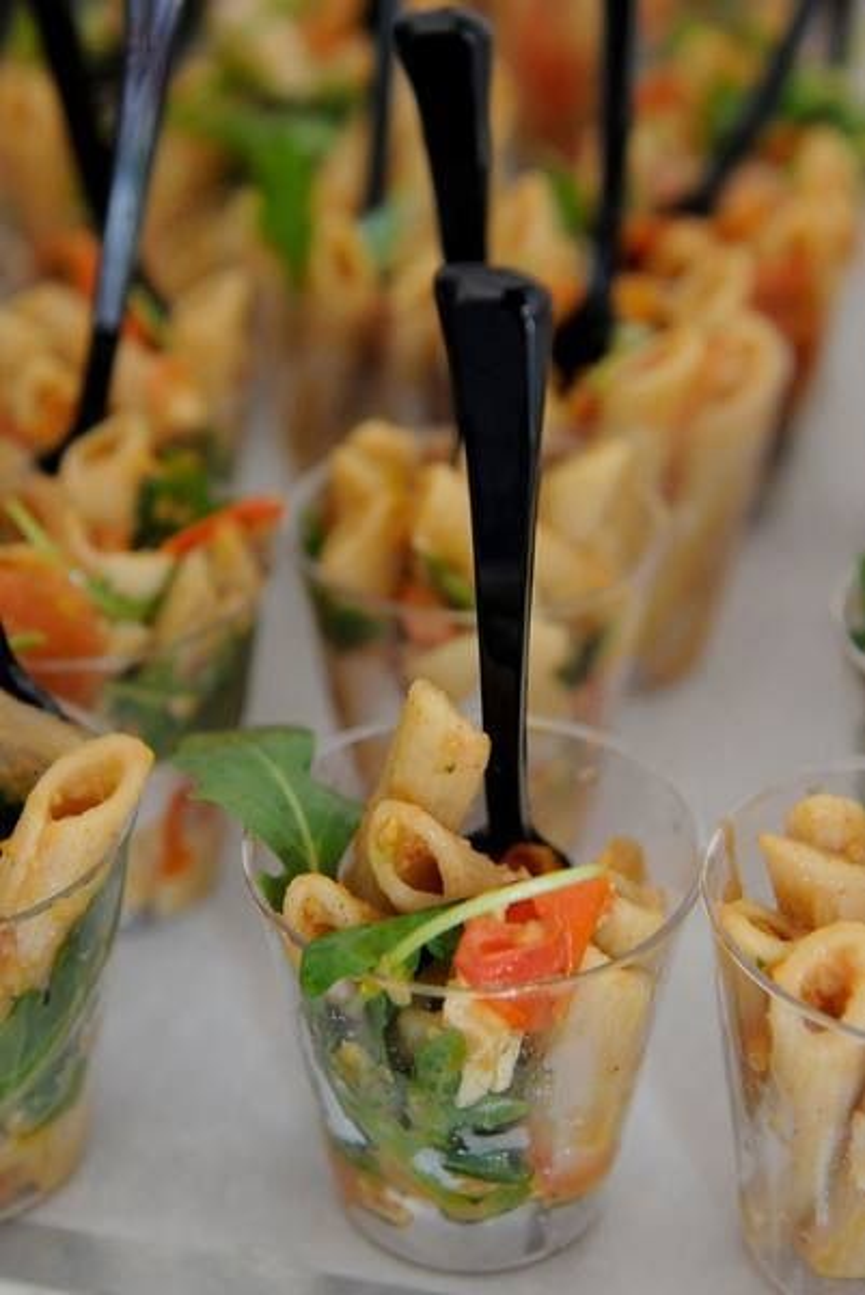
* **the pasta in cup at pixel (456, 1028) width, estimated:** 5.7 cm
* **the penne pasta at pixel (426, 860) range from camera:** 47.3 cm
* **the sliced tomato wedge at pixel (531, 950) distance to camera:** 45.7 cm
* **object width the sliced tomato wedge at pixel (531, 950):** 1.6 cm
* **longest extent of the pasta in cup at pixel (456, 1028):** 8.1 cm
